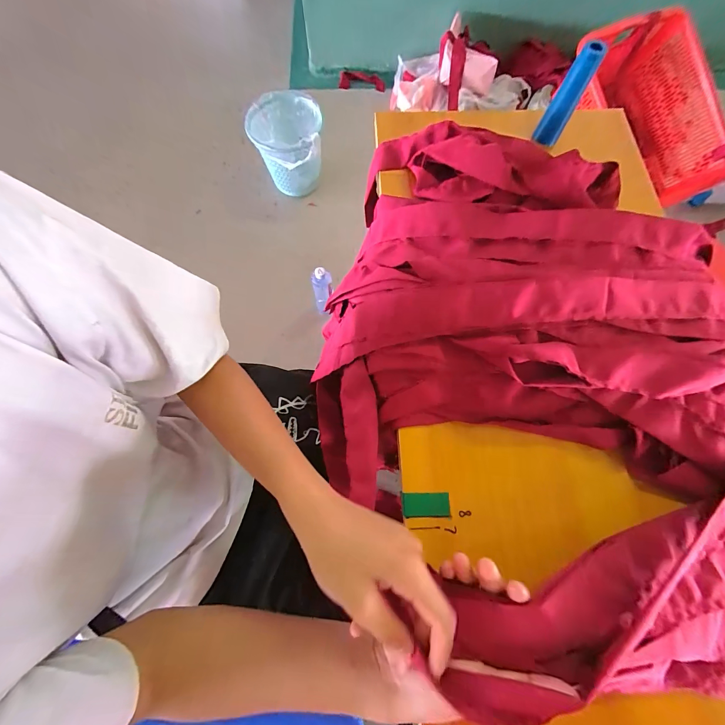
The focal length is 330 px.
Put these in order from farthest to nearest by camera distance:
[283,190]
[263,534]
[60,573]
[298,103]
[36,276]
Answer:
[283,190] > [298,103] > [263,534] > [60,573] > [36,276]

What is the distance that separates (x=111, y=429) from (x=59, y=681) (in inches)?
7.29

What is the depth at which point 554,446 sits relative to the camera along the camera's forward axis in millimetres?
360

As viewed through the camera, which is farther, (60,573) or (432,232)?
(432,232)

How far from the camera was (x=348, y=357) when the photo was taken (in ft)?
1.389

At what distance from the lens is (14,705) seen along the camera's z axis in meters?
0.223

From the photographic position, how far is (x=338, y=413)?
519 millimetres

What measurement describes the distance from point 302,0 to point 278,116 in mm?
901

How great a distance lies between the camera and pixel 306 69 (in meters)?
1.523

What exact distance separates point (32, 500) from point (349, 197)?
1314 mm

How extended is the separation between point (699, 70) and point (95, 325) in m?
1.973

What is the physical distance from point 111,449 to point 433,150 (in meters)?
0.497

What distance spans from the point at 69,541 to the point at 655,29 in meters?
1.996

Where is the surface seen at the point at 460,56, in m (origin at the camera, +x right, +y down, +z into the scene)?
(0.378, -1.181, 1.264)

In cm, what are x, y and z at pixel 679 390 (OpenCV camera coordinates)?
(30.7, 2.7, 31.8)

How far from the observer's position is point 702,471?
0.333 metres

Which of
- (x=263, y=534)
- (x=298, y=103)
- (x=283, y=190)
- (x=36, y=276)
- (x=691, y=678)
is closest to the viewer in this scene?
(x=36, y=276)

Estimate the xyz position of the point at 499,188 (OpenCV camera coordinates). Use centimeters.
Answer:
(17.6, -22.4, 42.2)

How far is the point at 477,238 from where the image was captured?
38.7 cm

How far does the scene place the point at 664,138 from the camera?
1314mm

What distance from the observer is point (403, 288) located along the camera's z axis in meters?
0.363

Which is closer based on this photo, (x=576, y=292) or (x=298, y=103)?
(x=576, y=292)

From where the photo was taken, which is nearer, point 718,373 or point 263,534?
point 718,373
